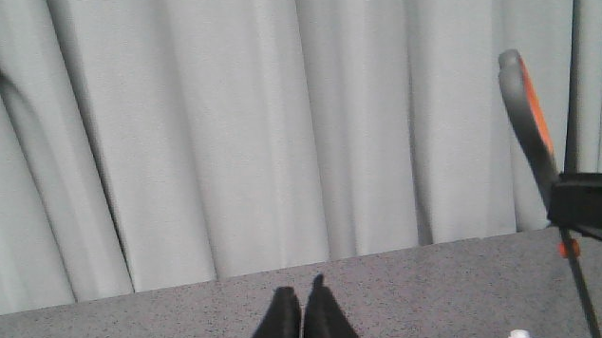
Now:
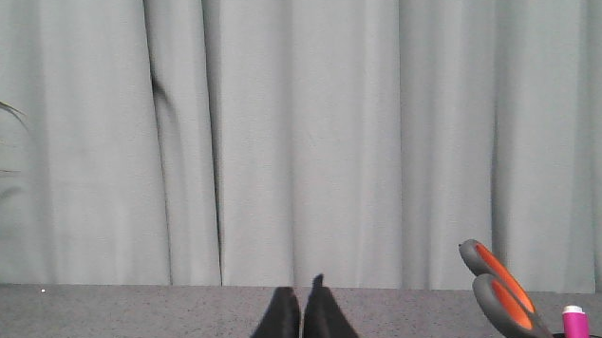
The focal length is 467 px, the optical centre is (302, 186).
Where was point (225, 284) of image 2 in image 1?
[139, 290]
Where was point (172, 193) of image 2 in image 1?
[52, 202]
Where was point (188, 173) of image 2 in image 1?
[66, 179]
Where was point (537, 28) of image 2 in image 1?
out of view
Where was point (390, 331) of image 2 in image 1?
hidden
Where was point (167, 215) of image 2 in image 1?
[53, 228]
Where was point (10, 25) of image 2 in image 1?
out of view
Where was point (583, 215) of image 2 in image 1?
[502, 159]
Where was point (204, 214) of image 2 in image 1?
[97, 221]
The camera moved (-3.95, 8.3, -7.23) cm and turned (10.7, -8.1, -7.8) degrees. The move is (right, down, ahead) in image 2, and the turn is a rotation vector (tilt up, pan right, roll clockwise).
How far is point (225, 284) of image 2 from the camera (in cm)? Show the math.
In image 1: (139, 290)
Lens distortion: small
Corrected for the turn = (139, 290) rotated by (-10.7, 8.1, 7.8) degrees = (185, 360)
Shift in y = 360 − 284 = 76 px
Pixels from centre = 360 − 186 = 174 px
Depth = (focal length × move down − pixels from centre × move ahead) / shift = (467 × 8.3 − 174 × (-7.23)) / 76 = (3876.1 − (-1258.02)) / 76 = 5134.12 / 76 = 67.6 cm
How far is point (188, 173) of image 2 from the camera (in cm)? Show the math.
In image 1: (66, 179)
Lens distortion: small
Corrected for the turn = (66, 179) rotated by (-10.7, 8.1, 7.8) degrees = (139, 238)
Shift in y = 238 − 173 = 65 px
Pixels from centre = 238 − 186 = 52 px
Depth = (focal length × move down − pixels from centre × move ahead) / shift = (467 × 8.3 − 52 × (-7.23)) / 65 = (3876.1 − (-375.96)) / 65 = 4252.06 / 65 = 65.4 cm
